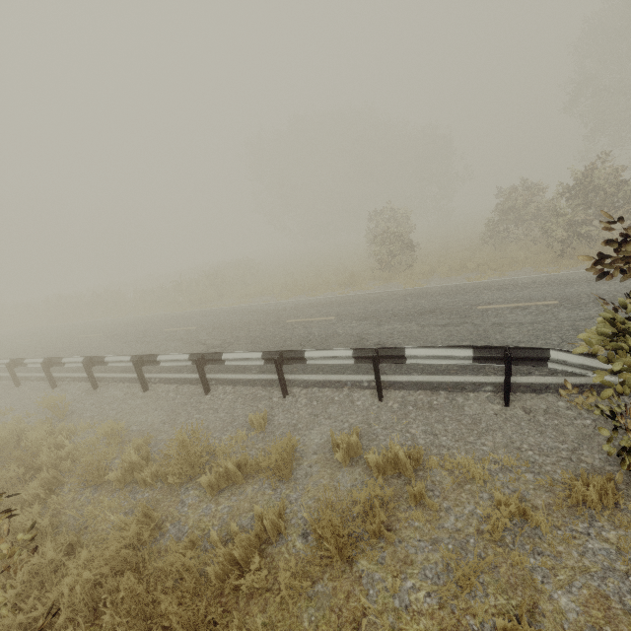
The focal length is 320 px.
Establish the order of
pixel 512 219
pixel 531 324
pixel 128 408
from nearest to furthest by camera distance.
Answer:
pixel 531 324
pixel 128 408
pixel 512 219

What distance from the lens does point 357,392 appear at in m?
5.95

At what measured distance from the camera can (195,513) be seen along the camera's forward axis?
13.3 ft

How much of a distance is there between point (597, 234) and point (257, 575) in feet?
53.7

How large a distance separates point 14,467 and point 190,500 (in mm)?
3311

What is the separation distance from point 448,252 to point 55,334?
2211 cm

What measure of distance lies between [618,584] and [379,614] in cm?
193

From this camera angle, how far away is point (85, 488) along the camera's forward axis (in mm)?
4930

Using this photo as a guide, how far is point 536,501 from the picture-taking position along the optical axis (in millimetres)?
3301

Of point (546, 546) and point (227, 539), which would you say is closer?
point (546, 546)

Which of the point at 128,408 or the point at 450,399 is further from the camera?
the point at 128,408

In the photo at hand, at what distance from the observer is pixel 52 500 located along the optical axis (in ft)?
15.6

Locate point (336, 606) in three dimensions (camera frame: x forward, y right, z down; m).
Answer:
(2.81, 0.19, 2.60)

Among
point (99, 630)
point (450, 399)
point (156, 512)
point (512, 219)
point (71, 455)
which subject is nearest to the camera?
point (99, 630)

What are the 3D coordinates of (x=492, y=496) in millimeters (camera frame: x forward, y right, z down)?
(3451, 1936, 1979)

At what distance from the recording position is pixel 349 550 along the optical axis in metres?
3.05

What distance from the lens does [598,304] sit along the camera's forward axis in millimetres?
7137

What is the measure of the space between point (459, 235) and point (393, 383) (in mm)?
22627

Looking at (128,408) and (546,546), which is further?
(128,408)
